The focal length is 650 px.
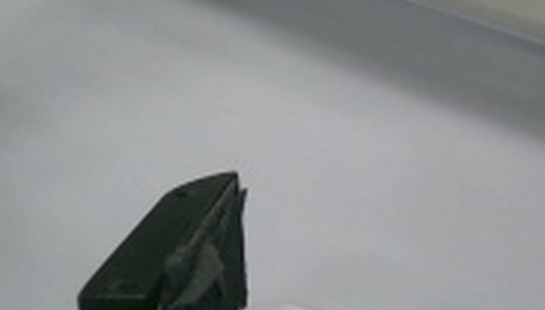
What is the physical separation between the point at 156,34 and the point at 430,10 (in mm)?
169

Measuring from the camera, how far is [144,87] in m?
0.38

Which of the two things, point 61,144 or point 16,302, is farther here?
point 61,144

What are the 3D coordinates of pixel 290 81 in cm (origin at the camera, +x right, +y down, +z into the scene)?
(1.1, -3.7, 33.7)

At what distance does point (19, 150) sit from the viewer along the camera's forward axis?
1.304 feet

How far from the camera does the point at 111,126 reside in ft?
1.24

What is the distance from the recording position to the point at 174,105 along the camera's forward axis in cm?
36.5

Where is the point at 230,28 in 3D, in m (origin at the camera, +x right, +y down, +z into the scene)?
(-0.022, -0.072, 0.382)

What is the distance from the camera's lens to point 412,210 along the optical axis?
26.5 cm

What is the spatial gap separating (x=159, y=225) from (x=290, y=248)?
0.20m

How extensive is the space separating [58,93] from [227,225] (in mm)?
341

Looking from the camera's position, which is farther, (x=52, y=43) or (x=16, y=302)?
(x=52, y=43)

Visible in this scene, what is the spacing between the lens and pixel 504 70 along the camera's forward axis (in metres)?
0.28

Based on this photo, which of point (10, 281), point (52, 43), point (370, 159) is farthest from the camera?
point (52, 43)

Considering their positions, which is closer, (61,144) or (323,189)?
(323,189)

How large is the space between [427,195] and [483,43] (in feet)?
0.28

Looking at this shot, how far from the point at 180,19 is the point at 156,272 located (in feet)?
1.13

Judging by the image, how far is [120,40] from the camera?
16.49 inches

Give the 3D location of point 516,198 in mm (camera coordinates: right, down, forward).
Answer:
(98, 17, 247)

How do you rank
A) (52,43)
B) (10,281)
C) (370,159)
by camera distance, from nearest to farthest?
(370,159), (10,281), (52,43)

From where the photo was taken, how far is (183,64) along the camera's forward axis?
38.1 centimetres

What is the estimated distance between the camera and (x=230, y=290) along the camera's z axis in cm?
9.4

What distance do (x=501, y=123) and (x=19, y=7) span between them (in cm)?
36.0
